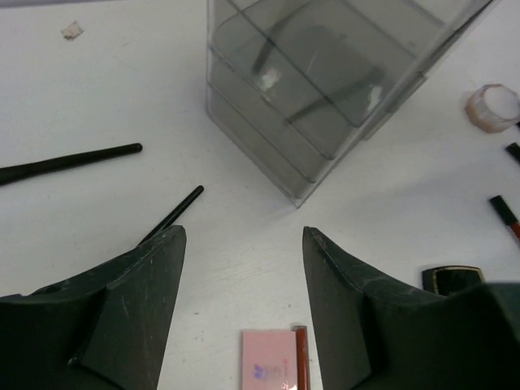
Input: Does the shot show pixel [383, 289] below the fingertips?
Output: Yes
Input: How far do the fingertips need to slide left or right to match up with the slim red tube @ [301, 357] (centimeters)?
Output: 5.2 cm right
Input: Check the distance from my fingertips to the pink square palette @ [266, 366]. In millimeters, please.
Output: Around 215 mm
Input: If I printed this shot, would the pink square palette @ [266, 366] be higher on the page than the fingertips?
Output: No
